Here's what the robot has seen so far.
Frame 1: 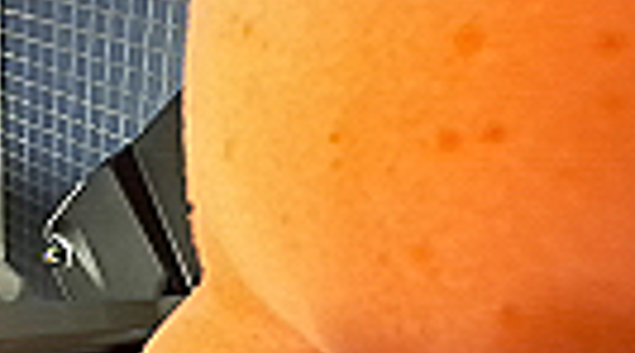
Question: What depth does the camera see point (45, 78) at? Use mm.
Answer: About 960 mm.

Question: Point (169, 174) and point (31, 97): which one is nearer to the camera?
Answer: I'd say point (169, 174).

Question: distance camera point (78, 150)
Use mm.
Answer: Approximately 980 mm.

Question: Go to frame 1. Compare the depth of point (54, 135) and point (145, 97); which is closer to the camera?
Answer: Point (145, 97), it seems.

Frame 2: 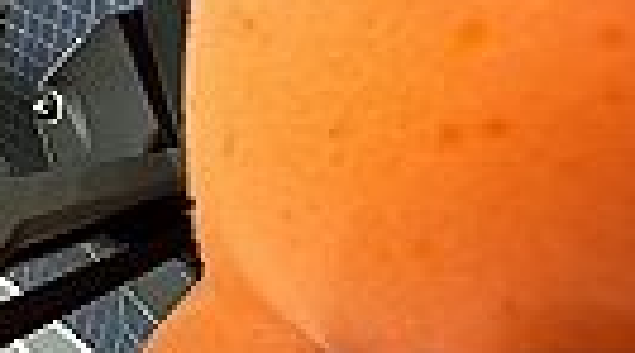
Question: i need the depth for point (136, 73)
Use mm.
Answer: Maybe 544 mm.

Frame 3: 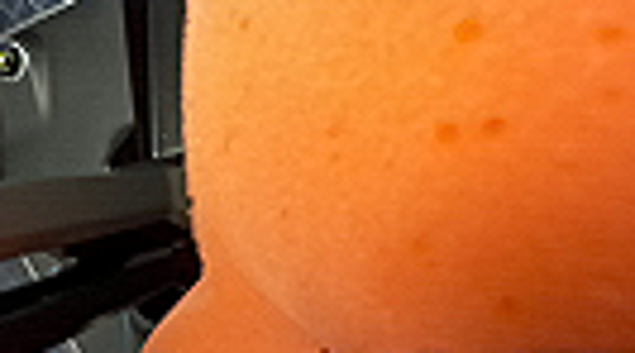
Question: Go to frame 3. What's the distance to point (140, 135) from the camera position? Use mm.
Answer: 481 mm or so.

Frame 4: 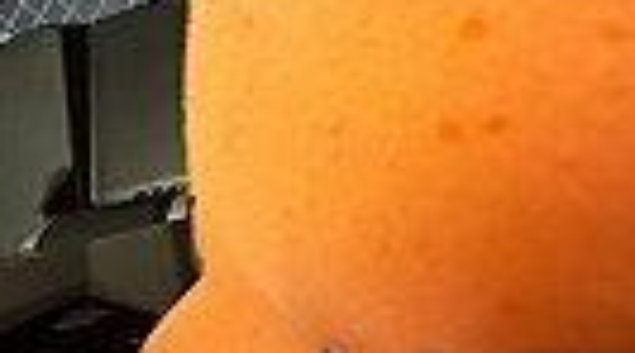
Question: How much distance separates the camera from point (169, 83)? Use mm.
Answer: 484 mm.

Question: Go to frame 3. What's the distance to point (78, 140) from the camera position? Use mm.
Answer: That's 488 mm.

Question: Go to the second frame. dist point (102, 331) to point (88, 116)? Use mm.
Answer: Straight line: 789 mm.

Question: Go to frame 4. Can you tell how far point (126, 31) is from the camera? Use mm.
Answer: About 510 mm.

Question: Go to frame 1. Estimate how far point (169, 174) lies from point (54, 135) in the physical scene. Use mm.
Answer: Somewhere around 622 mm.

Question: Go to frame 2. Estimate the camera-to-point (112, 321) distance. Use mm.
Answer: 1102 mm.

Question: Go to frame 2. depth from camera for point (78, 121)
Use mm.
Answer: The camera is 593 mm from point (78, 121).

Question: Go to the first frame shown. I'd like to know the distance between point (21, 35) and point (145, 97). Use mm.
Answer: Roughly 391 mm.

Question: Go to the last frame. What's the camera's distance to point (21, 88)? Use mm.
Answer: It's 482 mm away.

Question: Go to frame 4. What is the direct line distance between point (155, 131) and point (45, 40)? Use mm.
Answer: Just about 176 mm.

